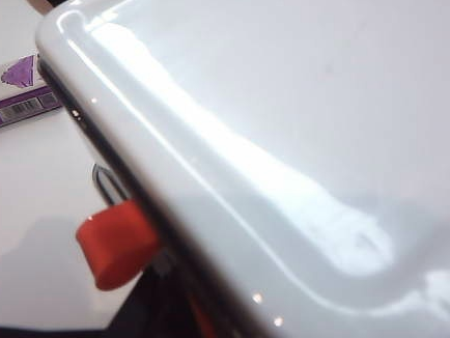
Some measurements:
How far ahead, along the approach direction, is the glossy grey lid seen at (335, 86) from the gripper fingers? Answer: 20 millimeters
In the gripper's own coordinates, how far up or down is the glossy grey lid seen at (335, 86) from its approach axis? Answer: up by 36 millimeters
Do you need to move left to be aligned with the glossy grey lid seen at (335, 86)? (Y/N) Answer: N
